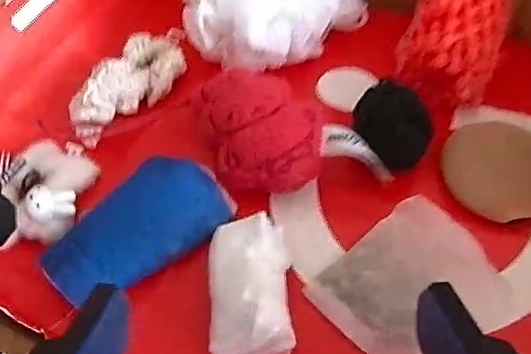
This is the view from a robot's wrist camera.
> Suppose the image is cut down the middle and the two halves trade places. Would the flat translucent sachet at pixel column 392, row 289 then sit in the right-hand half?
no
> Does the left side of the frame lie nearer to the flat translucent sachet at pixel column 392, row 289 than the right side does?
no
